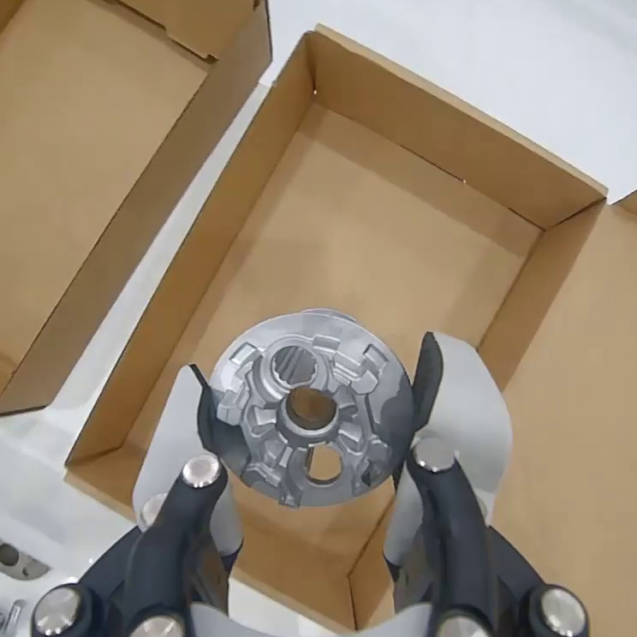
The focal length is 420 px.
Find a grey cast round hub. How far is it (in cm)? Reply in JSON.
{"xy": [306, 445], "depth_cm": 11.1}
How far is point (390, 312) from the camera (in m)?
0.309
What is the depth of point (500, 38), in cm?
31.3
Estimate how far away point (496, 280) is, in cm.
30.4
